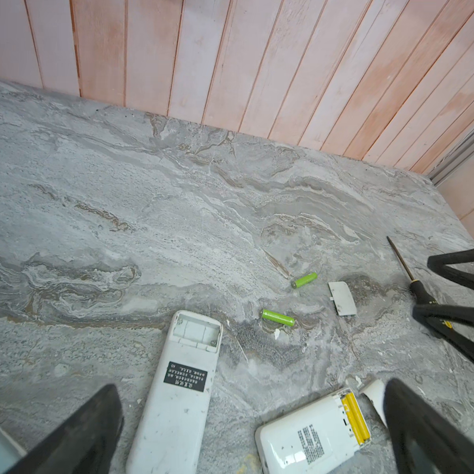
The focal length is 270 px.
Camera's view: is leftward or rightward the way to push the shorter white remote so it ends up touching the long white remote control?
Answer: leftward
Wiping the photo from its right edge toward its left edge, which gets reached sooner, the shorter white remote or the long white remote control?
Answer: the shorter white remote
